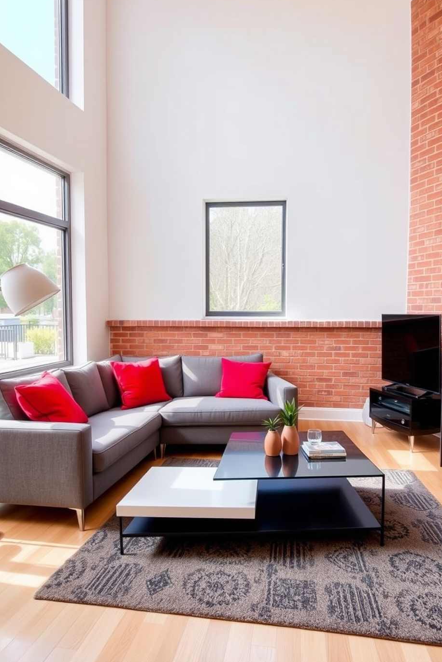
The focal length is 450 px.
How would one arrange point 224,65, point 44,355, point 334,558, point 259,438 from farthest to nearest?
point 224,65, point 44,355, point 259,438, point 334,558

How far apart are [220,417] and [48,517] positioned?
154 centimetres

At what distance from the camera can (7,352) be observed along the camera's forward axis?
364 centimetres

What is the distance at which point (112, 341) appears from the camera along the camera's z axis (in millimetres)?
5221

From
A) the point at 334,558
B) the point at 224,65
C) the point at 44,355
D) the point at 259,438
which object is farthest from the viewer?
the point at 224,65

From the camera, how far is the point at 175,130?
5.03 meters

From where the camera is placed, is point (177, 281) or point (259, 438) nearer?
point (259, 438)

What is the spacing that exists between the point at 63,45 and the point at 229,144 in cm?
191

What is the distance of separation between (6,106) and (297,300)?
10.6 feet

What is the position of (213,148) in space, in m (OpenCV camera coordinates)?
(-0.08, -2.03, 4.99)

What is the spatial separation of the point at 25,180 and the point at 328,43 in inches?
137

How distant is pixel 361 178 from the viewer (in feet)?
15.8

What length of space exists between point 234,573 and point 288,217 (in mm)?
3748

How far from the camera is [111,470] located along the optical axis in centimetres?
293

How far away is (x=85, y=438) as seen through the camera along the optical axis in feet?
8.42

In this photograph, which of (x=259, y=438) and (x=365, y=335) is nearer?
(x=259, y=438)

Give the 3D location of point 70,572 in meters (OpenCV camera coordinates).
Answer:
(-0.73, 1.18, 2.17)

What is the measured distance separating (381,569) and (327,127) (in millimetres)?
4298

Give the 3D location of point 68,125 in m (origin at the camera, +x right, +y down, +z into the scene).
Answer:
(-1.44, -1.95, 4.27)

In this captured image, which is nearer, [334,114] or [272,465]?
[272,465]

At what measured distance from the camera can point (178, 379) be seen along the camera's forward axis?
178 inches

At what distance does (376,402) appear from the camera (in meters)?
4.45

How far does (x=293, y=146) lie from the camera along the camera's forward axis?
4.88 metres
